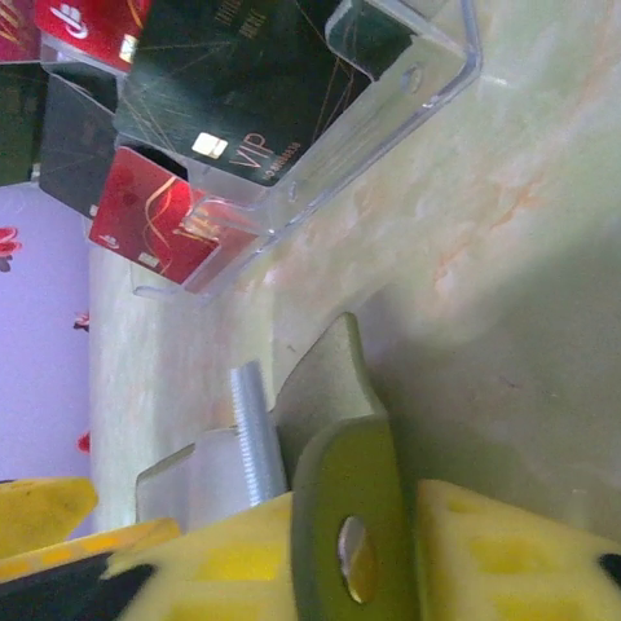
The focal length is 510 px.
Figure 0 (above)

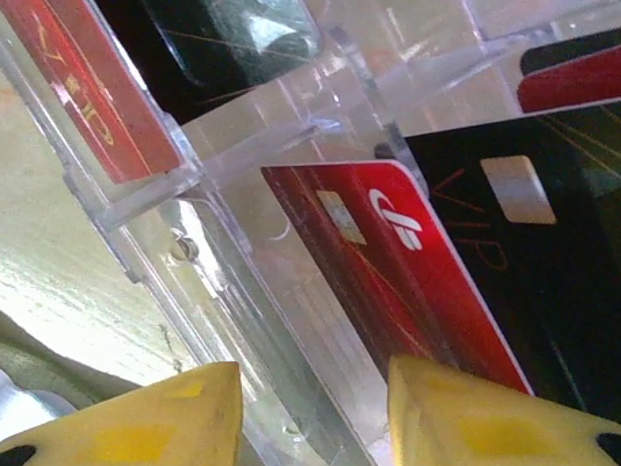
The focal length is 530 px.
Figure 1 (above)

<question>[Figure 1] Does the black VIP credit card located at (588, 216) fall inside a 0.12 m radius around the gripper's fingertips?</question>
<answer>Yes.</answer>
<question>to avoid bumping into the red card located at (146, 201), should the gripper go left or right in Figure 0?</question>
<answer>Right.</answer>
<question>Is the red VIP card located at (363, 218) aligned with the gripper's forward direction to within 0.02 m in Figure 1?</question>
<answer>No.</answer>
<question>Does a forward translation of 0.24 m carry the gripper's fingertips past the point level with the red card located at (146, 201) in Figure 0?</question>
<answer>Yes.</answer>
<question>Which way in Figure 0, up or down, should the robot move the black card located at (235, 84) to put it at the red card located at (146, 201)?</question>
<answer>Down.</answer>
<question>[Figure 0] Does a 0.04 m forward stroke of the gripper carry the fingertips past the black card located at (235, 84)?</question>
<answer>No.</answer>
